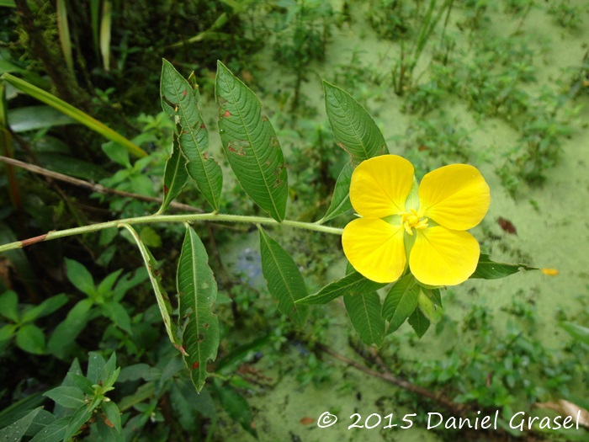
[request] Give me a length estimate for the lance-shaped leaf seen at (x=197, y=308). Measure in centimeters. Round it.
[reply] 6
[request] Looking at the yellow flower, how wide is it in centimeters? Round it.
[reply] 4
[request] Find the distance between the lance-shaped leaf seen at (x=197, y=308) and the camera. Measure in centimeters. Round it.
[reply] 22
